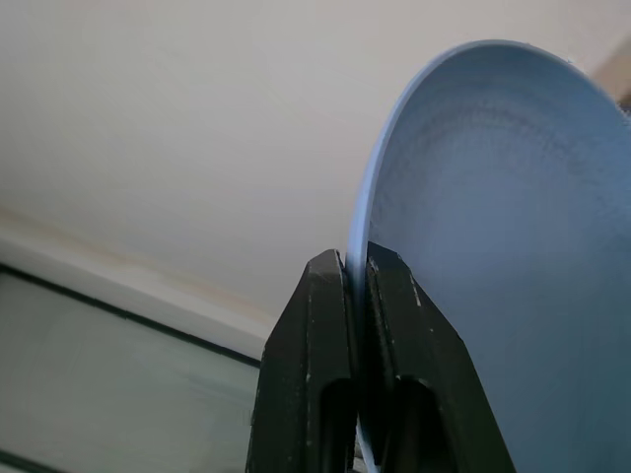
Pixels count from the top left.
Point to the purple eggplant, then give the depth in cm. I can't find the purple eggplant in this picture.
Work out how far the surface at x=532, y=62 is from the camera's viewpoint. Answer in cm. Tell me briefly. The surface at x=532, y=62 sits 14.9 cm from the camera.
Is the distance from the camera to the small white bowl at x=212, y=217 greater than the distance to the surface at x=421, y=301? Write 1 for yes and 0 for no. I can't answer that: there isn't a small white bowl in the photo.
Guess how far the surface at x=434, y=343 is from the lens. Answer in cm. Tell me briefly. In this image, the depth of the surface at x=434, y=343 is roughly 6.5 cm.
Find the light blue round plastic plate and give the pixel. x=503, y=246
